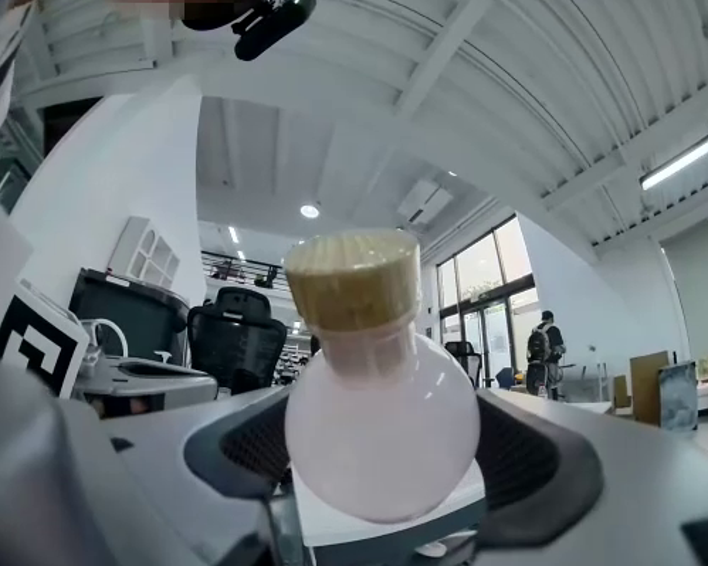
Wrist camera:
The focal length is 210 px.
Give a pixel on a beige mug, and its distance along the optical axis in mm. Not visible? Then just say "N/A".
N/A
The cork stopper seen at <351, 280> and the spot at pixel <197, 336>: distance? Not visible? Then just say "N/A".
1245 millimetres
